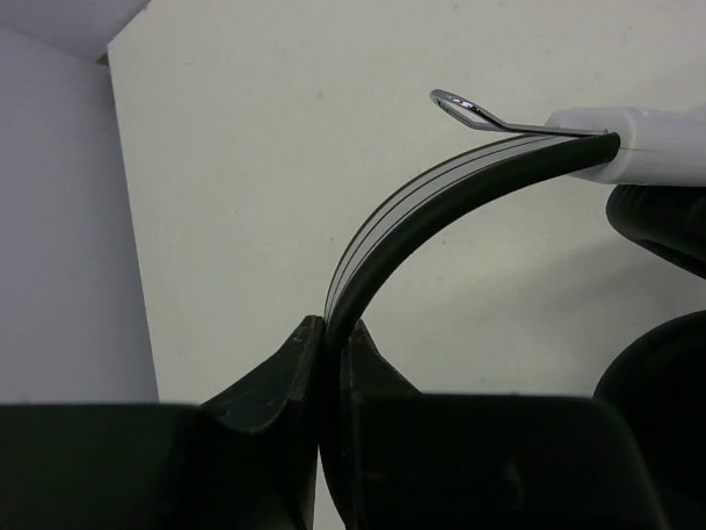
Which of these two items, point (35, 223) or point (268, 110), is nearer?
point (268, 110)

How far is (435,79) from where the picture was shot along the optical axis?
0.348 m

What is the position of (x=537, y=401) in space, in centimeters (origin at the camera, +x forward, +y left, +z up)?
(3.5, -1.4, -1.1)

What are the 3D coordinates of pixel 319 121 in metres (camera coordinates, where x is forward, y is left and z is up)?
(0.408, 0.030, 0.129)

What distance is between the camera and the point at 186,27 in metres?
0.518

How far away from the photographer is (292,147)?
0.425 metres

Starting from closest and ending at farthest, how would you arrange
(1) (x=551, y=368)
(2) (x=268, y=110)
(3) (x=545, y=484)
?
1. (3) (x=545, y=484)
2. (1) (x=551, y=368)
3. (2) (x=268, y=110)

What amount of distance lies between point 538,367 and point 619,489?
29.4 cm

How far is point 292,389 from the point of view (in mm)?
87

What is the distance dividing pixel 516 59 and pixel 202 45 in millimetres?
351

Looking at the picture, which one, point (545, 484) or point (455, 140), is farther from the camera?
point (455, 140)

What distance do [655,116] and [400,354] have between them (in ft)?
0.882

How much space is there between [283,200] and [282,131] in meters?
0.066

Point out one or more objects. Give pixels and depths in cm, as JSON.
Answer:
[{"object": "white slider", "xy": [661, 143], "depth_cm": 11.2}, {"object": "thin black headband", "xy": [439, 194], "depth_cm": 11.4}]

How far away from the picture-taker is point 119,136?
1.931 ft

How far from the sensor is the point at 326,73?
0.406 meters

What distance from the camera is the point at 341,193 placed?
393 millimetres

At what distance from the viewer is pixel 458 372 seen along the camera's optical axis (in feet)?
1.083
